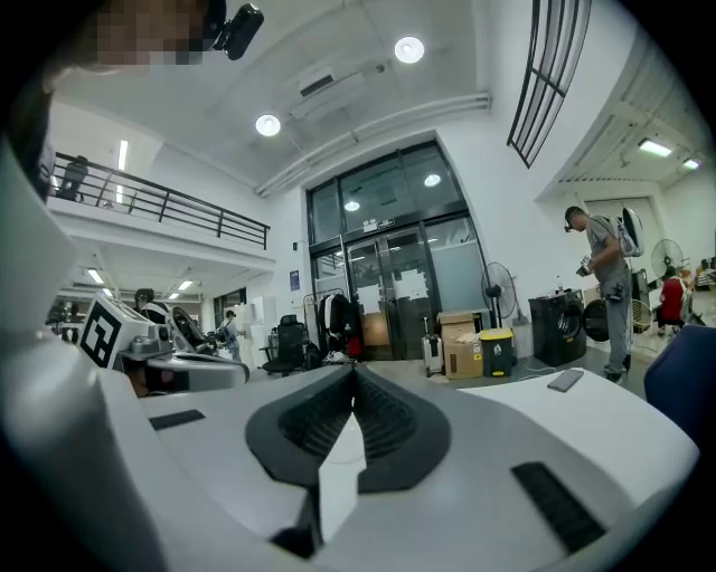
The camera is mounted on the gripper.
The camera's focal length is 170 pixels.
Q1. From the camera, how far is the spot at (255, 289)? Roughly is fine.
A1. Roughly 4.4 m from the viewpoint.

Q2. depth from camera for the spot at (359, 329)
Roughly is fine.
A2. The spot at (359, 329) sits about 3.3 m away.

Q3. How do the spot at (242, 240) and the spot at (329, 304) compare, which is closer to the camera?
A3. Looks like the spot at (329, 304).

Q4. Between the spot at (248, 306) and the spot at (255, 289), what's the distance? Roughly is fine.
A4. Approximately 0.8 m.

